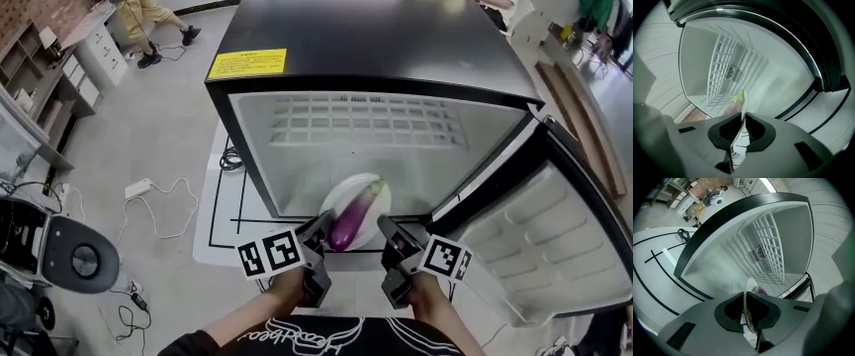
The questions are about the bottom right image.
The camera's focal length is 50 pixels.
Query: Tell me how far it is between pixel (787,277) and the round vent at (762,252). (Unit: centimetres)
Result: 23.6 cm
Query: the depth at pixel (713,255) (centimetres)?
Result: 23.9 cm
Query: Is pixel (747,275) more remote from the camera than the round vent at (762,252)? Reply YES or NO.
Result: YES
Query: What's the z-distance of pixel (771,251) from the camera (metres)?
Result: 0.203 m
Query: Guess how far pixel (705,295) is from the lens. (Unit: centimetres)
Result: 12.3 cm
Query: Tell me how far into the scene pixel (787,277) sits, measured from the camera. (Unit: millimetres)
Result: 287 mm
